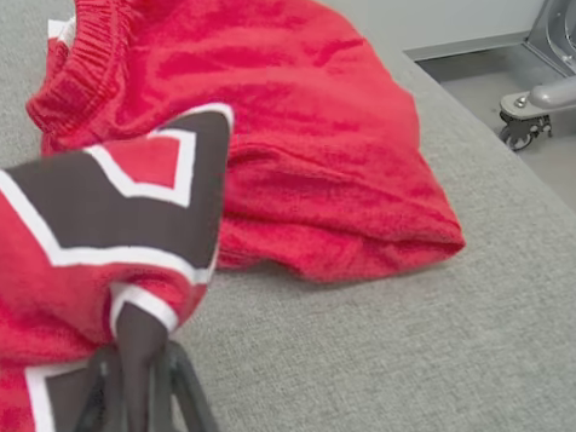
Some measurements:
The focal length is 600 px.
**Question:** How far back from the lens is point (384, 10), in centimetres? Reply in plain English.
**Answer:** From the viewpoint of this photo, point (384, 10) is 86.4 cm away.

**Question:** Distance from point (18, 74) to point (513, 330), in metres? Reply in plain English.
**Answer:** A straight line from point (513, 330) to point (18, 74) would be 0.227 m long.

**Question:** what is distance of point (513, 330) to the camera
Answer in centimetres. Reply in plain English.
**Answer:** From the viewpoint of this photo, point (513, 330) is 20.2 cm away.

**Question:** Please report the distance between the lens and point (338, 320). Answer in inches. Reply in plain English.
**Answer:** The camera sees point (338, 320) at a depth of 7.6 in.

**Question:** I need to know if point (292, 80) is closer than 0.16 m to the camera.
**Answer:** no

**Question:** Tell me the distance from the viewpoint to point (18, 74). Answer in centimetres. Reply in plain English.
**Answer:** From the lens, point (18, 74) is about 26.6 cm away.

